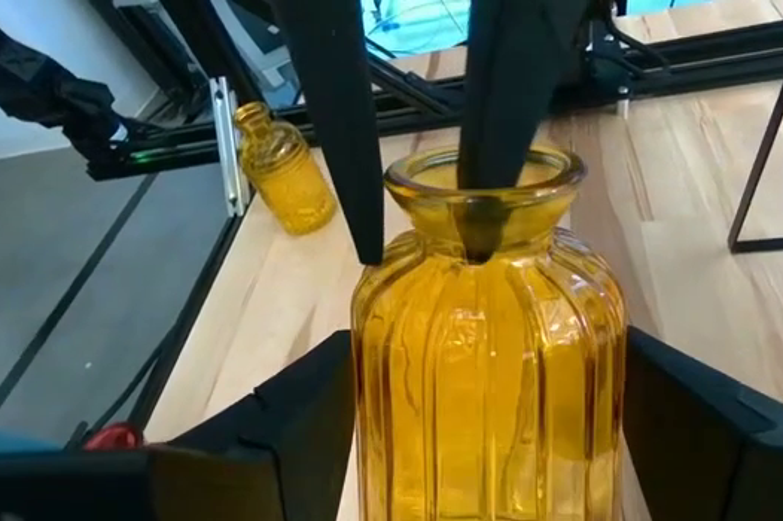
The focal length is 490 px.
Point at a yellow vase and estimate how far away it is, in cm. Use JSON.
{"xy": [489, 340], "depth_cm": 8.0}
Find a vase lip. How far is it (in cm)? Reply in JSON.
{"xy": [419, 191], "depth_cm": 8.0}
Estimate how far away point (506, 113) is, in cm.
7.4
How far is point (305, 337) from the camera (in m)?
0.41
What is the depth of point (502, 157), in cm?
7.7
